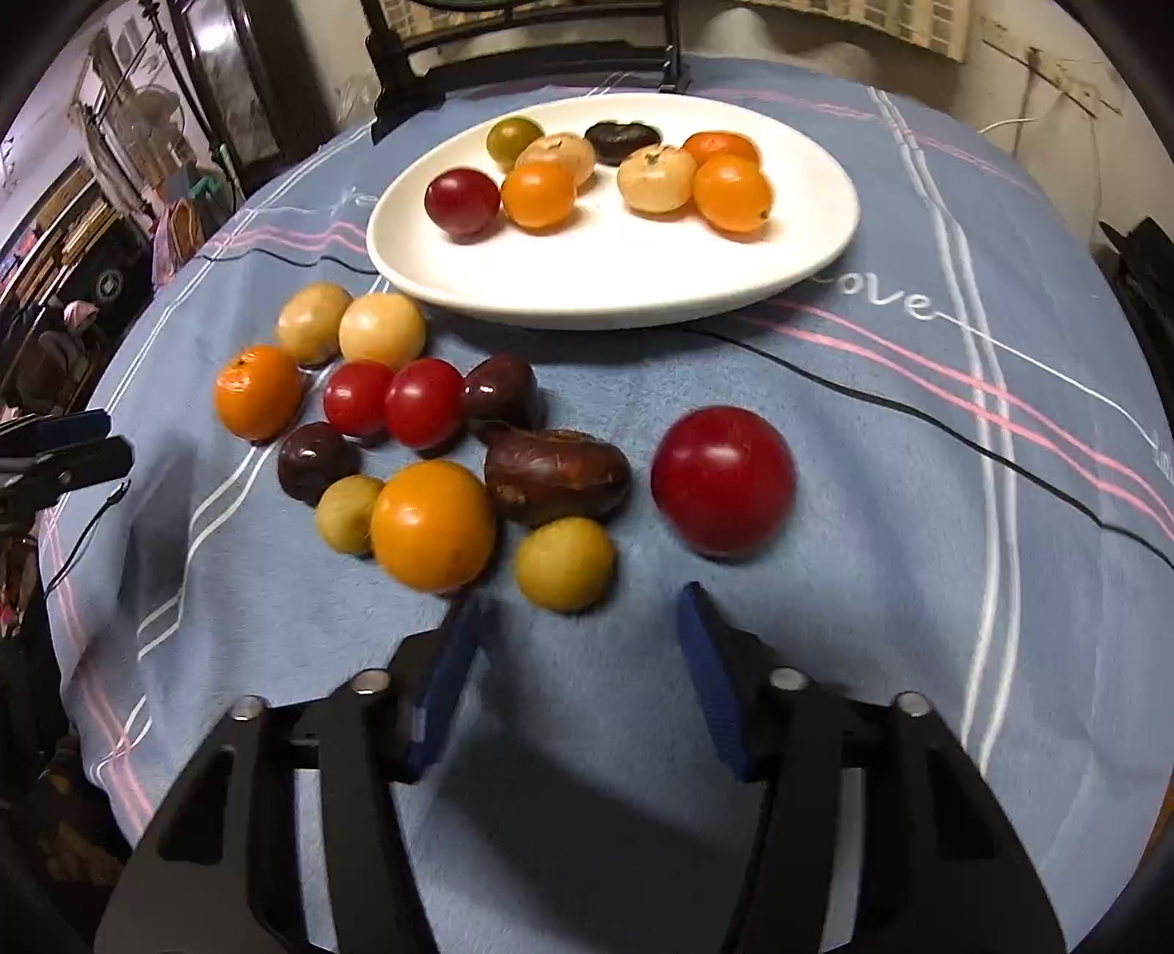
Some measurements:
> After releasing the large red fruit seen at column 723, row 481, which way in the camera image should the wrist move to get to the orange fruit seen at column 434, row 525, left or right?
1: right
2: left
2: left
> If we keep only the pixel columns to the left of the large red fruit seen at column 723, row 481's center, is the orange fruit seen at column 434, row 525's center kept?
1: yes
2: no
1: yes
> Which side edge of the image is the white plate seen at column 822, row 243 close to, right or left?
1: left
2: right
2: right
